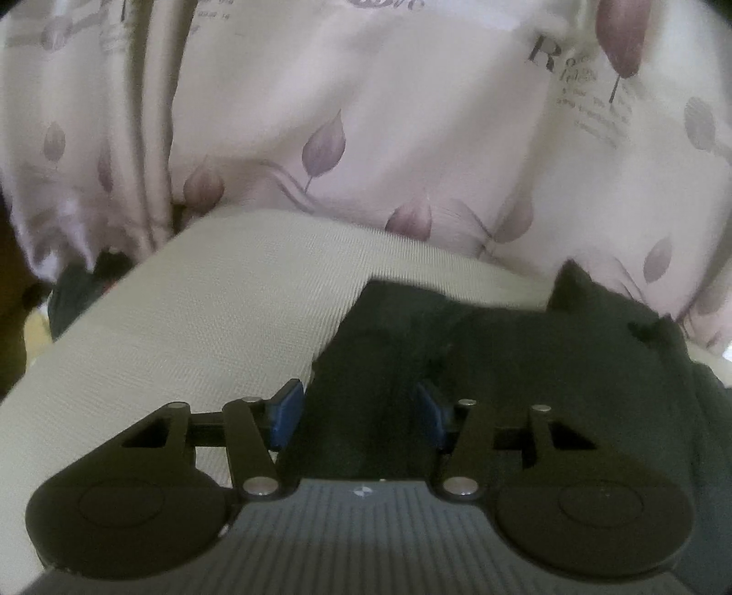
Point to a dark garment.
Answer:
(503, 347)

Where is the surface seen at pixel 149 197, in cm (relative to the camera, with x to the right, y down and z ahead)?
(-30.2, -15.4, 39.1)

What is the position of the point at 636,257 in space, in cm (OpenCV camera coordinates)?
(41.6, -7.5, 39.3)

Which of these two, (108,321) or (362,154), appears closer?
(108,321)

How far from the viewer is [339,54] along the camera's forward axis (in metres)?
0.31

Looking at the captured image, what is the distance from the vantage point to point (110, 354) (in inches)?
8.17

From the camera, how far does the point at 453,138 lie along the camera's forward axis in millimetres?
365

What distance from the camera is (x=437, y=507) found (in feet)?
0.18

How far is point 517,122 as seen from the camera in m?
0.33

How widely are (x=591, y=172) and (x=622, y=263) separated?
0.596ft

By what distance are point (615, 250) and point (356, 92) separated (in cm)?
41.8

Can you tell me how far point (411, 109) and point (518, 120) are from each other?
130 millimetres

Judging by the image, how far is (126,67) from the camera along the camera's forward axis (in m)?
0.29

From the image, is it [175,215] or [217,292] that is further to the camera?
[175,215]

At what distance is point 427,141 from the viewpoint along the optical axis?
372 mm

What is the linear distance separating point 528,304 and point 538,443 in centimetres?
34.4

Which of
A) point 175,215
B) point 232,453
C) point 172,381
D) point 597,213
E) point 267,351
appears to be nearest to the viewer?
point 232,453

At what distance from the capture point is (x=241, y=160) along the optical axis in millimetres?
385
